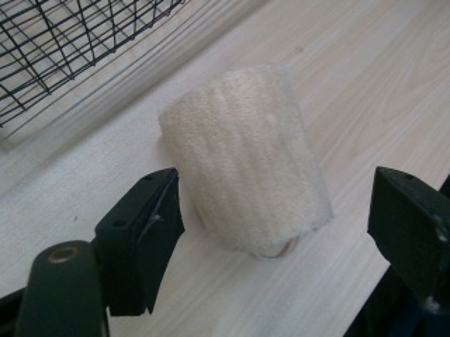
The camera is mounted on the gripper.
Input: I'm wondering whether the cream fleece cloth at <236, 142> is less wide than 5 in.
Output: Yes
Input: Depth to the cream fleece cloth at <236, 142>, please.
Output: 12.4 cm
